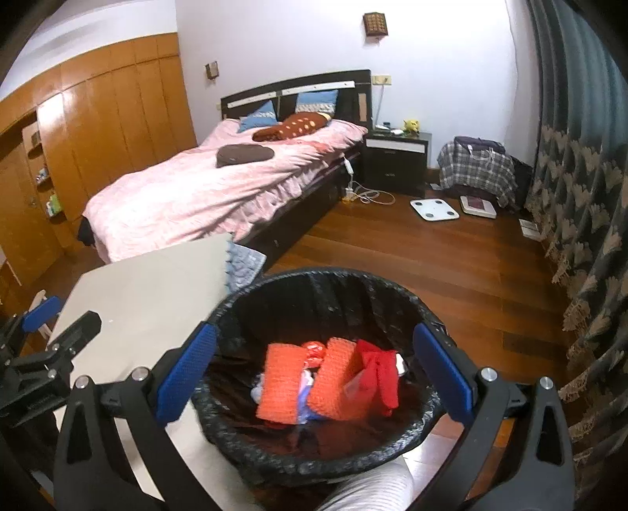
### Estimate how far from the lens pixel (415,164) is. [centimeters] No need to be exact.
154 centimeters

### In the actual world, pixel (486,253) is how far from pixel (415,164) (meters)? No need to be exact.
0.82 meters

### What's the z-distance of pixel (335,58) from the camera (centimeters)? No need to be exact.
160 centimeters

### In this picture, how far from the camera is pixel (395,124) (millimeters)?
1744 millimeters

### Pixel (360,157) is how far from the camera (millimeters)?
1767 millimeters

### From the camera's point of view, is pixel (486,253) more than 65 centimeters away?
yes

